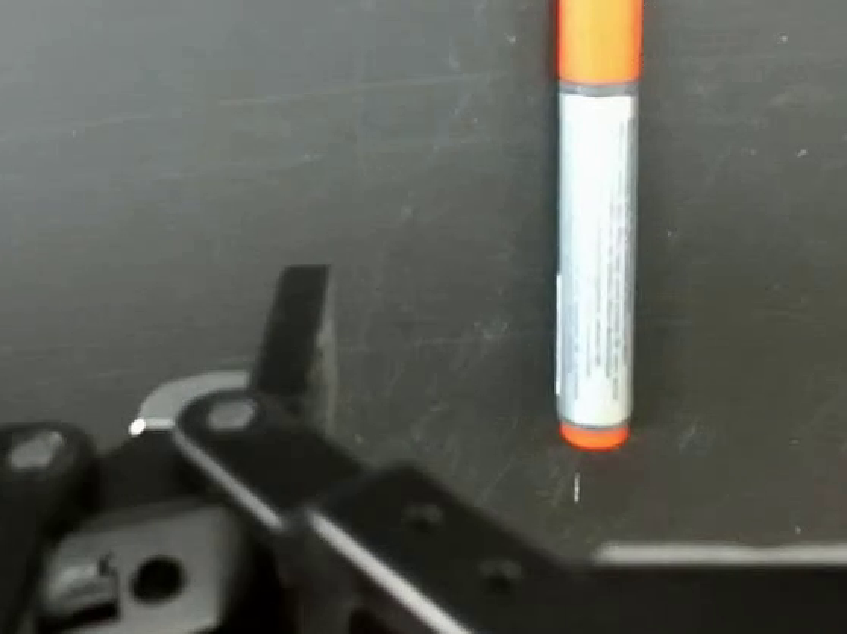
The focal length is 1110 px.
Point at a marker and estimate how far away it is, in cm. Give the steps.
Pixel: (597, 32)
Endpoints: (559, 178), (635, 180)
Span in the image = √((635 - 559)² + (180 - 178)²) = 76 px
True span ≈ 1.8 cm
Distance from the camera = focal length · true span / span in the image = 1110 · 1.8 / 76 = 26.3 cm
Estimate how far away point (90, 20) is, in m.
0.254
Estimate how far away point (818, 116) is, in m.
0.270
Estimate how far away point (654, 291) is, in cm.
28.2
